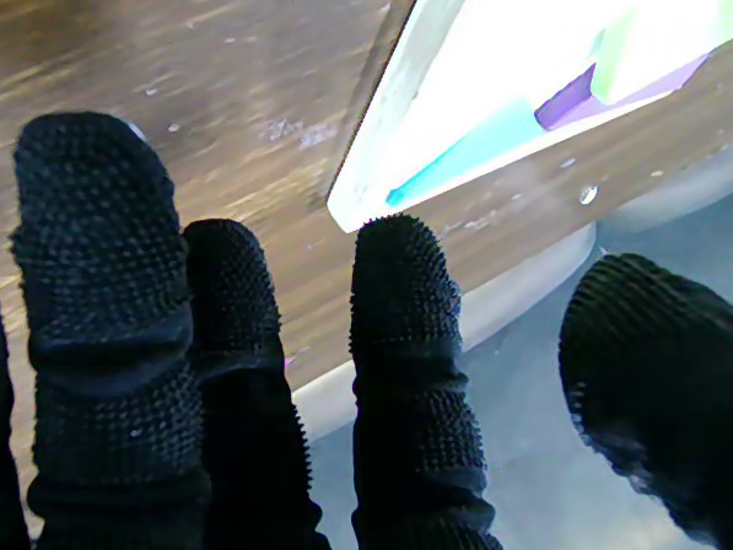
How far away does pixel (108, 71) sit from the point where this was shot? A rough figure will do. The camera is 11 centimeters from pixel (108, 71).
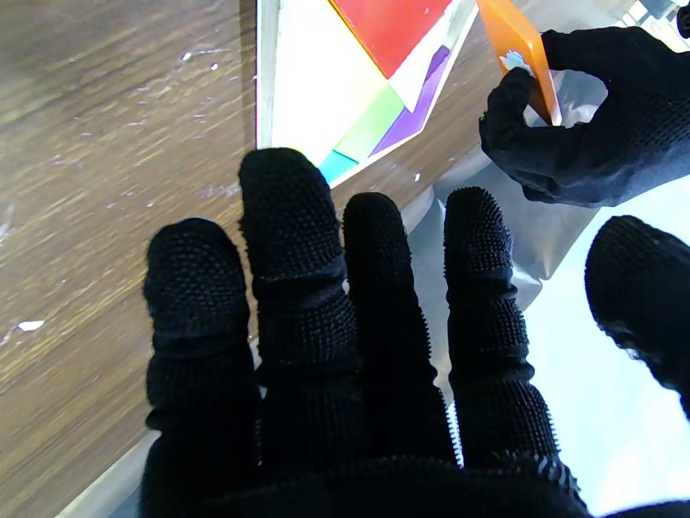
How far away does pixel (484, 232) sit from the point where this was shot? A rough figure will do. The camera is 11 centimeters from pixel (484, 232).
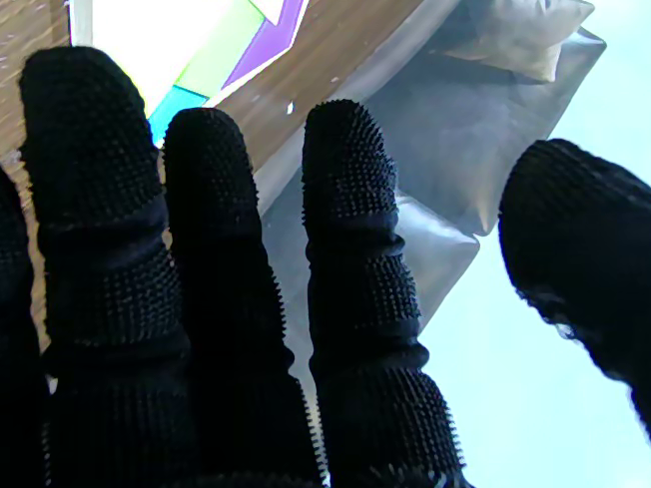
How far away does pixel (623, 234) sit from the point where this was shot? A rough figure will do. The camera is 8 centimeters from pixel (623, 234).
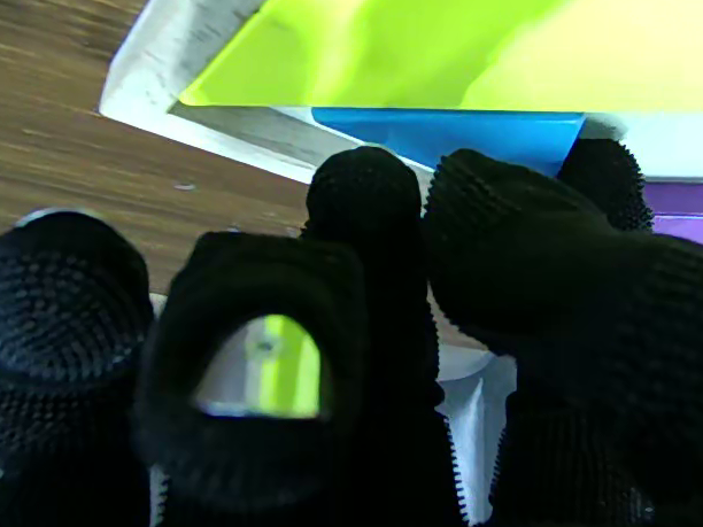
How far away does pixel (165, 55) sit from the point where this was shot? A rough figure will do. The camera is 10 centimeters from pixel (165, 55).
